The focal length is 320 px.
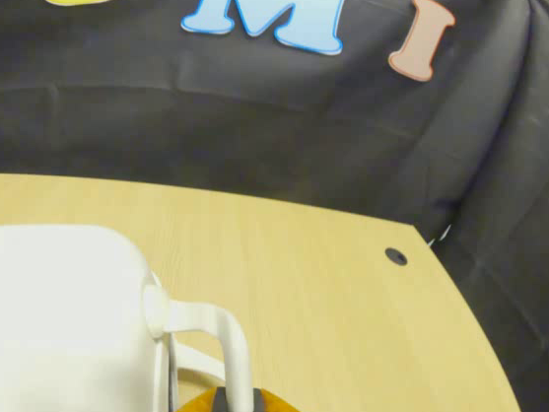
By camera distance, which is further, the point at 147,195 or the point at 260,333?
the point at 147,195

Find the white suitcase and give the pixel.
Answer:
(24, 362)

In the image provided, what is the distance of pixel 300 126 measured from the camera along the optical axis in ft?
2.60

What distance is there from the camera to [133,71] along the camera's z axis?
65.6 cm

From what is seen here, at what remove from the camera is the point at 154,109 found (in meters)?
0.72

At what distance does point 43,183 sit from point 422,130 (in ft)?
3.17

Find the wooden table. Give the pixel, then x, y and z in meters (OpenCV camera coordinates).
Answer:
[339, 332], at (0.106, 0.219, 0.441)

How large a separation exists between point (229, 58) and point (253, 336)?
67.7 centimetres

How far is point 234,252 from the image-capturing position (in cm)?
53.0

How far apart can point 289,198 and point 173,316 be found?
2.490ft

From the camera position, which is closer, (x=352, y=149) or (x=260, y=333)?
(x=260, y=333)

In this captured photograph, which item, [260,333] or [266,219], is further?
[266,219]

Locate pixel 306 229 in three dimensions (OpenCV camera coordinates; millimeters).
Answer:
(68, 55, 664)

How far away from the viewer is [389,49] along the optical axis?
68.3 centimetres

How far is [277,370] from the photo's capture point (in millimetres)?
354

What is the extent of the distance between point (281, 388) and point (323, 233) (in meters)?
0.41

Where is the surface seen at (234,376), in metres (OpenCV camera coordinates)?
(-0.017, 0.087, 0.121)

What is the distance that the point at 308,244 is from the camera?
618mm

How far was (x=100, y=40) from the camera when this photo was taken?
590mm
